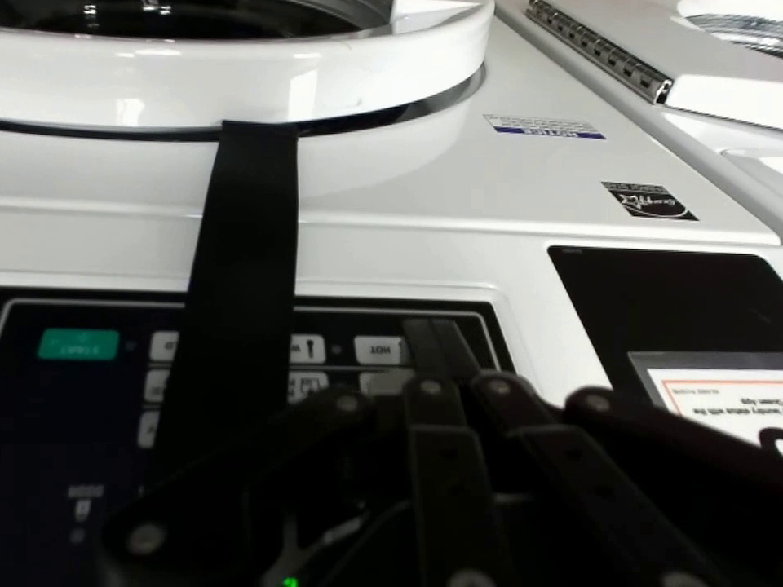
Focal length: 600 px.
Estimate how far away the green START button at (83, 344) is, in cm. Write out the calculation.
True size ≈ 2.4 cm
Edge pixels: (39, 343), (118, 345)
Apparent size = √((118 - 39)² + (345 - 343)²) = 79 px
Distance = focal length · true size / apparent size = 600 · 2.4 / 79 = 18.2 cm
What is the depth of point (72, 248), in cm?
22.1
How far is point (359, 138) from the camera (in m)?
0.326
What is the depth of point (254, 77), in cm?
29.8
